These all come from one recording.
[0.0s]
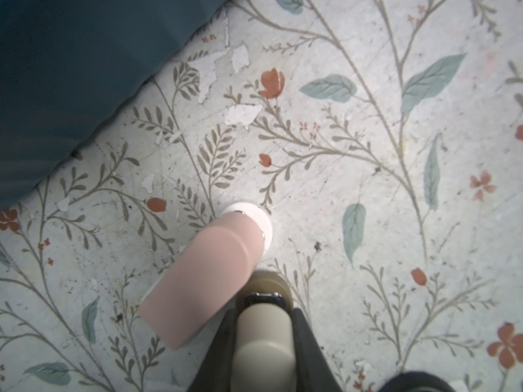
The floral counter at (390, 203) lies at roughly 10.0 centimetres from the camera.
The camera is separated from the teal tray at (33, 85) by 6.5 centimetres.
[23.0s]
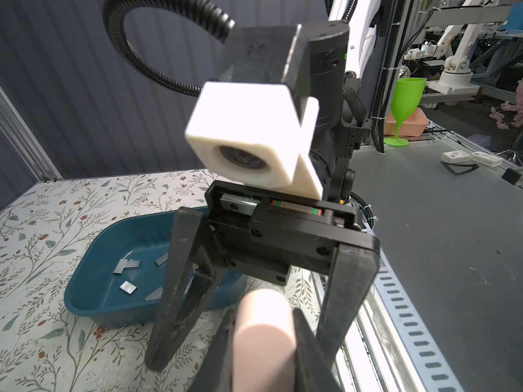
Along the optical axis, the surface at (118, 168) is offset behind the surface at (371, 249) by 60.0 centimetres.
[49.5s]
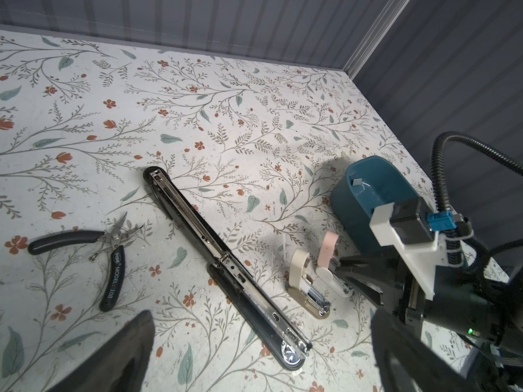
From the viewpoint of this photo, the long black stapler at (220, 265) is 25.7 centimetres away.
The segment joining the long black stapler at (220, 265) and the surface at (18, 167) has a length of 24.9 centimetres.
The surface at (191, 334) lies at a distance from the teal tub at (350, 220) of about 28.3 centimetres.
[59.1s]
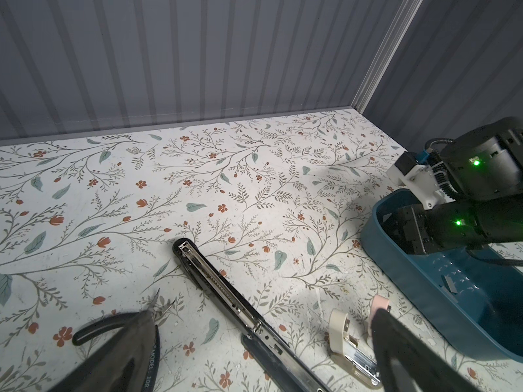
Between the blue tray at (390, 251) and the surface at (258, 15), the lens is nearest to the blue tray at (390, 251).
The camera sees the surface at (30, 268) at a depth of 26.4 centimetres.
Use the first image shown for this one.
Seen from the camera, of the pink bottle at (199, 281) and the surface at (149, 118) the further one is the surface at (149, 118).
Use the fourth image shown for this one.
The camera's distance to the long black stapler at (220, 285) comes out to 27.1 centimetres.
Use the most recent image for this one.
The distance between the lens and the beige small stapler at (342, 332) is 22.7 centimetres.
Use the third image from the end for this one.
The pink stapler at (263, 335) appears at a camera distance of 7.1 centimetres.
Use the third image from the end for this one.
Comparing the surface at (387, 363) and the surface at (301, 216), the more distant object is the surface at (387, 363).
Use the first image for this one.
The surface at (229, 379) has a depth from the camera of 6.7 centimetres.
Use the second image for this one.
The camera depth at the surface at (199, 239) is 13.5 centimetres.
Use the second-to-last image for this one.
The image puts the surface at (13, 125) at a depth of 26.9 centimetres.
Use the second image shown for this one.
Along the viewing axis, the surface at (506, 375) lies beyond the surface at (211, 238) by 9.7 centimetres.
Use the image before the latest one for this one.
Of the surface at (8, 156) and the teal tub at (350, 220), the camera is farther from the teal tub at (350, 220).
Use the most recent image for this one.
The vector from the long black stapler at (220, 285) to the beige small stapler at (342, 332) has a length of 14.4 centimetres.
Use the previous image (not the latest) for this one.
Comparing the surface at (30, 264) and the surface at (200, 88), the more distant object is the surface at (200, 88).
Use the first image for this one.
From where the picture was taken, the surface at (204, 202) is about 11.2 centimetres away.
